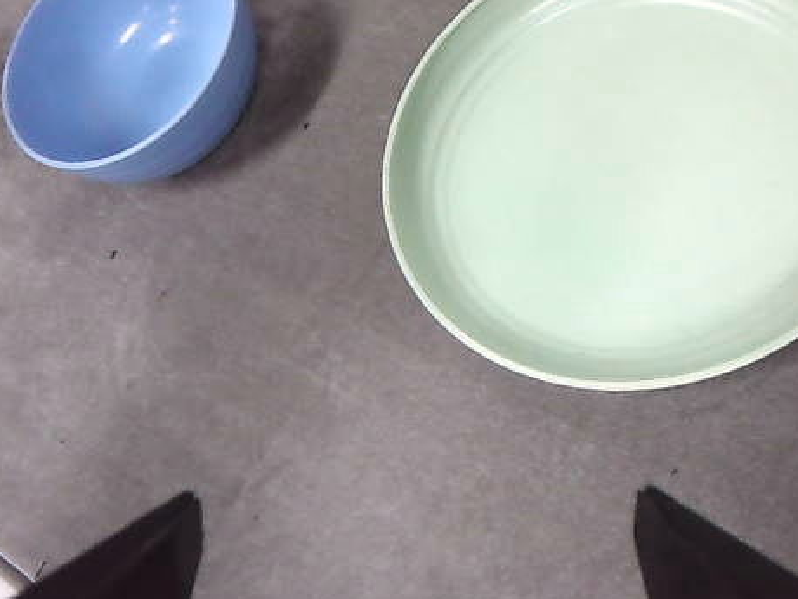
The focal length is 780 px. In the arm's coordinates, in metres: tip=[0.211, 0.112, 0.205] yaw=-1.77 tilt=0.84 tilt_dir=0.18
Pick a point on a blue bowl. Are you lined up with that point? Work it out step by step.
Blue bowl: at (129, 73)
Where the gripper would land, going straight down: (612, 595)
Error right in the picture ~ -0.233 m
Error up in the picture ~ 0.275 m
Picture right, in the arm's axes = (cos(yaw), sin(yaw)) = (cos(-1.77), sin(-1.77)) = (-0.198, -0.980)
Picture up, in the arm's axes = (-sin(yaw), cos(yaw)) = (0.980, -0.198)
Move = error right * picture right + error up * picture up = -0.233 * (-0.198, -0.980) + 0.275 * (0.980, -0.198) = (0.316, 0.174) m
New position = tip + move = (0.211, 0.112) + (0.316, 0.174) = (0.527, 0.286) m
Length of the move = sqrt(0.316**2 + 0.174**2) = 0.361 m
Lined up (within 0.02 m)? 0.361 >= 0.02, so no
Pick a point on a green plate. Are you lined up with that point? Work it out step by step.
Green plate: at (653, 148)
Where the gripper would land, going straight down: (612, 595)
Error right in the picture ~ 0.033 m
Error up in the picture ~ 0.174 m
Picture right, in the arm's axes = (cos(yaw), sin(yaw)) = (cos(-1.77), sin(-1.77)) = (-0.198, -0.980)
Picture up, in the arm's axes = (-sin(yaw), cos(yaw)) = (0.980, -0.198)
Move = error right * picture right + error up * picture up = 0.033 * (-0.198, -0.980) + 0.174 * (0.980, -0.198) = (0.164, -0.067) m
New position = tip + move = (0.211, 0.112) + (0.164, -0.067) = (0.375, 0.045) m
Length of the move = sqrt(0.164**2 + (-0.067)**2) = 0.177 m
Lined up (within 0.02 m)? 0.177 >= 0.02, so no
